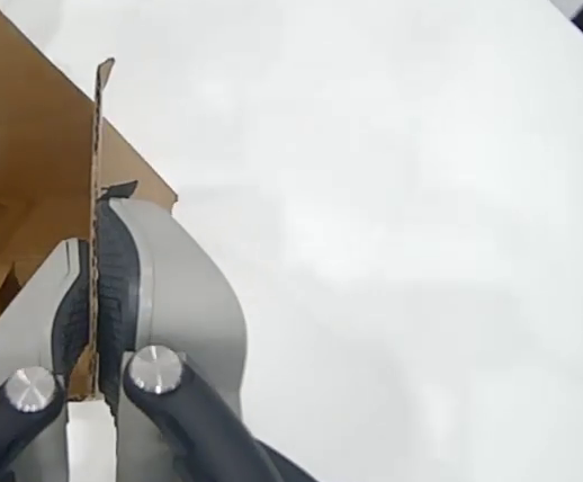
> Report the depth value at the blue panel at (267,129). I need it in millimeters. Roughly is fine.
I can't tell, because I don't see any blue panel.
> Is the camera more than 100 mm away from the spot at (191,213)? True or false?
true
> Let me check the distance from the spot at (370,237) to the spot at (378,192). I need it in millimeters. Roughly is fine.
22 mm
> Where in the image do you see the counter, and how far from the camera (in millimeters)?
(427,205), 271 mm
